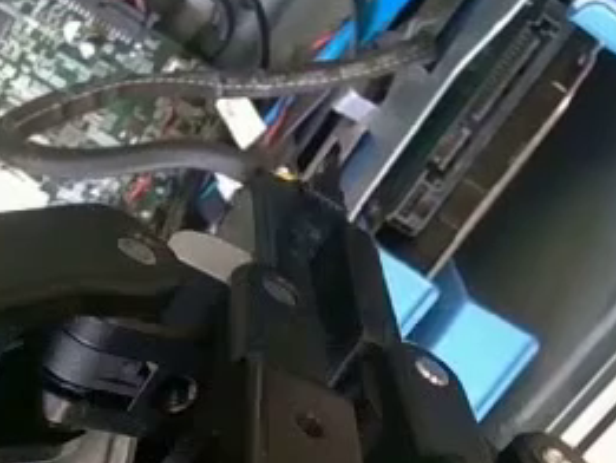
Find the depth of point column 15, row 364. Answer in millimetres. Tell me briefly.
Measured from the camera, point column 15, row 364 is 103mm away.
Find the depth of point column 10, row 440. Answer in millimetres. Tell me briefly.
Measured from the camera, point column 10, row 440 is 102mm away.
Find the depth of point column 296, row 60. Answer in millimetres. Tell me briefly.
Measured from the camera, point column 296, row 60 is 339mm away.
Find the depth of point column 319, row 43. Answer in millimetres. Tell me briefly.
Measured from the camera, point column 319, row 43 is 335mm away.
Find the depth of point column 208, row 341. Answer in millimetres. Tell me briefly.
Measured from the camera, point column 208, row 341 is 114mm away.
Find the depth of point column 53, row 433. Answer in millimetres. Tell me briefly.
Measured from the camera, point column 53, row 433 is 104mm away.
